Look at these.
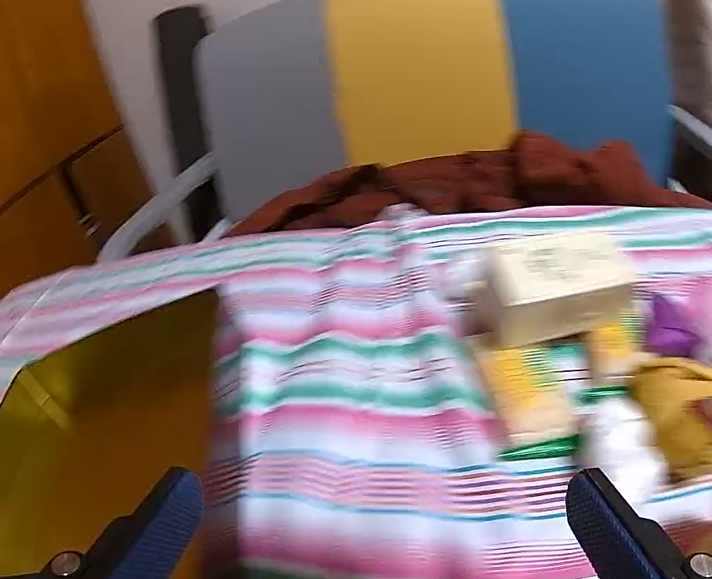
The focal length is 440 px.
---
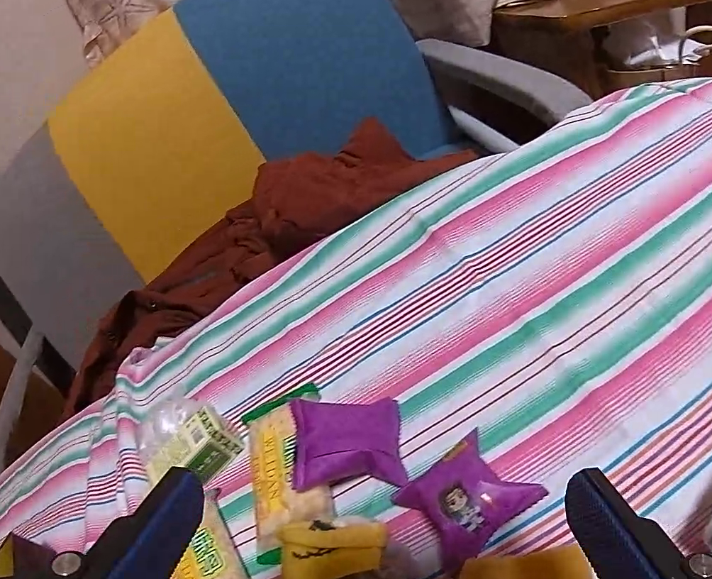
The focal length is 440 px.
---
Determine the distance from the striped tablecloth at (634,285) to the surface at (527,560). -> 0.176 m.
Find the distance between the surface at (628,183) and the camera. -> 0.282 m.
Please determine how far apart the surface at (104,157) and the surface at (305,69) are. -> 0.447 m.
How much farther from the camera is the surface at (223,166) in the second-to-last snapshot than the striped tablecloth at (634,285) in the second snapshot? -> 0.853 m.
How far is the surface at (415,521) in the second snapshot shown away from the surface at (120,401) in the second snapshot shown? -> 0.306 m.
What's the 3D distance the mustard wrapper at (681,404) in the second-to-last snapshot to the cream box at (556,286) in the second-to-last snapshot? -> 0.102 m.
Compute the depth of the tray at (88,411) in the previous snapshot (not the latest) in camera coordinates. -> 0.366 m.
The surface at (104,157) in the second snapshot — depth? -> 0.781 m.
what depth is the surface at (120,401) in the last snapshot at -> 0.364 m.
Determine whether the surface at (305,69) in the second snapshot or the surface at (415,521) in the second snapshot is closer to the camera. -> The surface at (415,521) in the second snapshot.
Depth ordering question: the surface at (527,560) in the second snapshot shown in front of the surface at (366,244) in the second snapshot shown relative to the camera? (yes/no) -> Yes.
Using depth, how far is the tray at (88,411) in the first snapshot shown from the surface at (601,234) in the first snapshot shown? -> 0.474 m.
